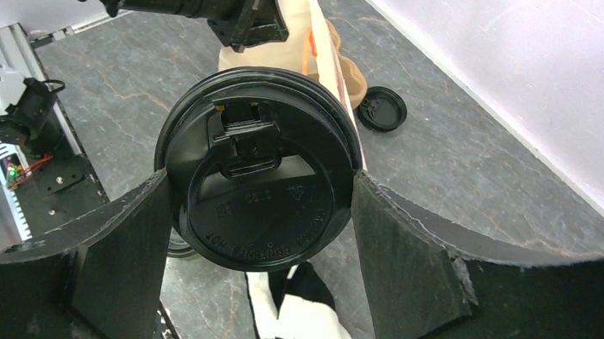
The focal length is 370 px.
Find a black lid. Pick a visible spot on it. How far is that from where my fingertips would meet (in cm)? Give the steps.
Where the fingertips would meet: pixel (263, 177), depth ≈ 15.0 cm
Black lid: pixel (261, 177), depth ≈ 14.3 cm
Ahead = object depth - fingertip depth = 14.3 - 15.0 = -0.7 cm
Right of the fingertips ≈ -0.1 cm
Down from the fingertips ≈ -0.1 cm
Distance = sqrt(ahead^2 + right^2 + down^2) = sqrt((-0.7)^2 + (-0.1)^2 + (-0.1)^2) = 0.7 cm
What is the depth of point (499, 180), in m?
0.668
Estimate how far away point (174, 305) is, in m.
0.530
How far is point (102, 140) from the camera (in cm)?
65.2
